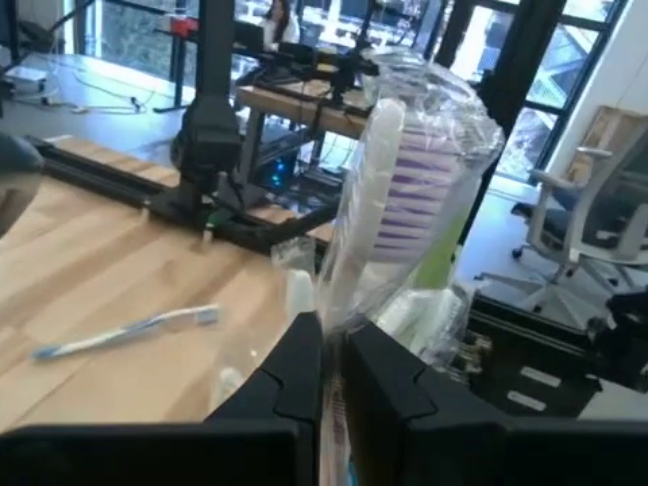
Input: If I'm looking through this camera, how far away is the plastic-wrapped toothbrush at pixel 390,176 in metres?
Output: 0.08 meters
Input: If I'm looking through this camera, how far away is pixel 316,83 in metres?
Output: 1.93 meters
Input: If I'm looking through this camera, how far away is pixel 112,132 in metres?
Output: 3.50 meters
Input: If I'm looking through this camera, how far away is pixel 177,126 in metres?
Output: 4.06 meters
